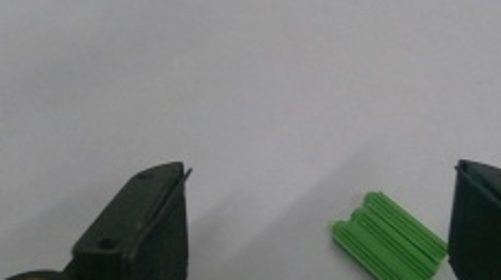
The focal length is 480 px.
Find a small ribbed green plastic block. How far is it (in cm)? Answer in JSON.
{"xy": [390, 243], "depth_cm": 12.5}
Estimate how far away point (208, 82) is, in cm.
14.3
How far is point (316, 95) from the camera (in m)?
0.148
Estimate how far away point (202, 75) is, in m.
0.144
